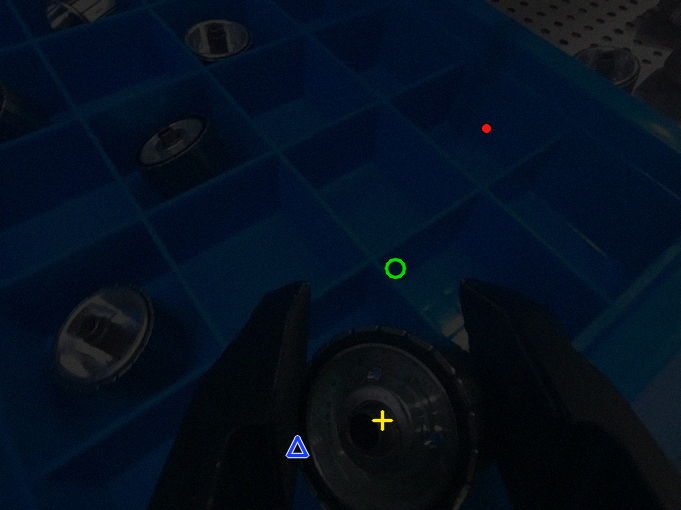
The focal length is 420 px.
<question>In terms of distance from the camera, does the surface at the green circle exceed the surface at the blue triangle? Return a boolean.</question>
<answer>true</answer>
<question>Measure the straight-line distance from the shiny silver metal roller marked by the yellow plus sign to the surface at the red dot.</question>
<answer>16.6 centimetres</answer>
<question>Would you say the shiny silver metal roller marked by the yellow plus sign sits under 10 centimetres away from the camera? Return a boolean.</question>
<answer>true</answer>
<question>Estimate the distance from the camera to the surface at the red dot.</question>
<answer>Depth: 19.7 centimetres.</answer>
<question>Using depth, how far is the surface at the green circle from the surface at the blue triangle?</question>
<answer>About 8.8 centimetres, straight-line.</answer>
